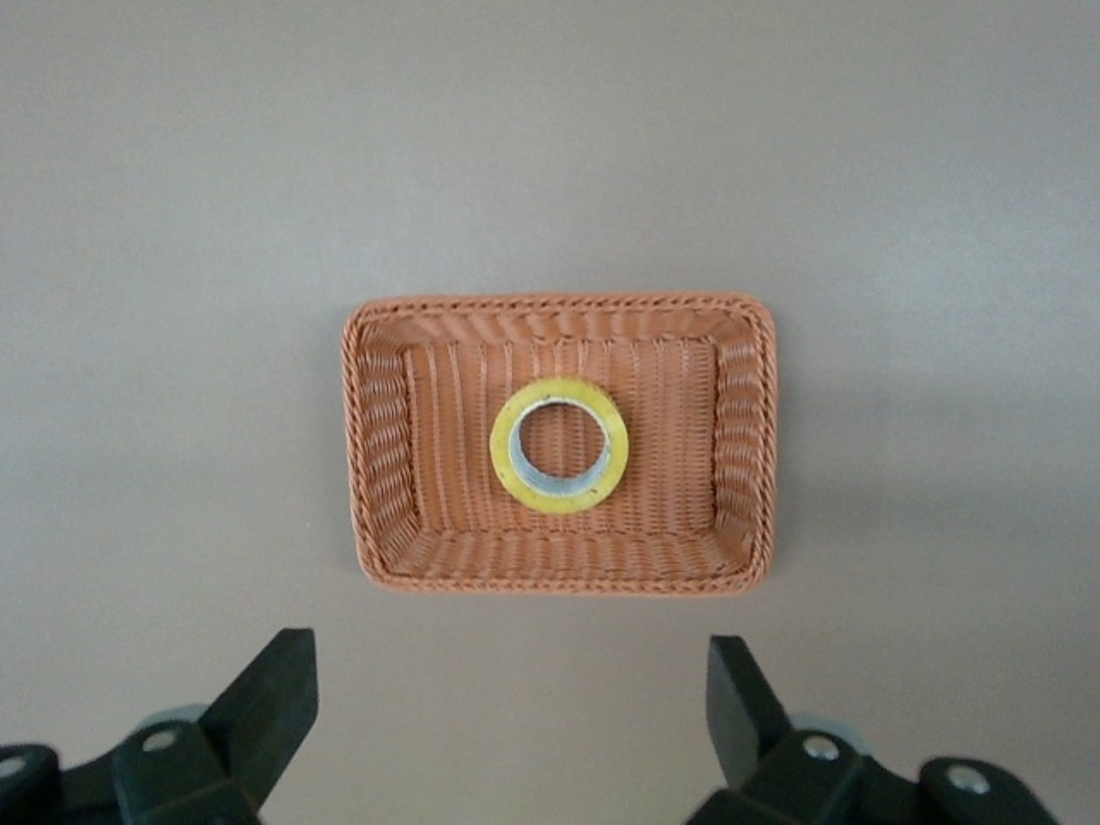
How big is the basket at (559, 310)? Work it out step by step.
Physical span: about 34.6 cm
Opposite edges: (348, 444), (776, 444)
Span in the image = 776 - 348 = 428 px
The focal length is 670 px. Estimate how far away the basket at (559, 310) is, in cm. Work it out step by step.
Depth = focal length * physical span / span in the image = 670 * 34.6 / 428 = 54.2 cm
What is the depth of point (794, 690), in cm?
61.9
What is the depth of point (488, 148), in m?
0.568
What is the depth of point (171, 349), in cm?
61.0
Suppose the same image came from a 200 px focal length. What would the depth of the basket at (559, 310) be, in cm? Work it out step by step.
Depth = focal length * physical span / span in the image = 200 * 34.6 / 428 = 16.2 cm
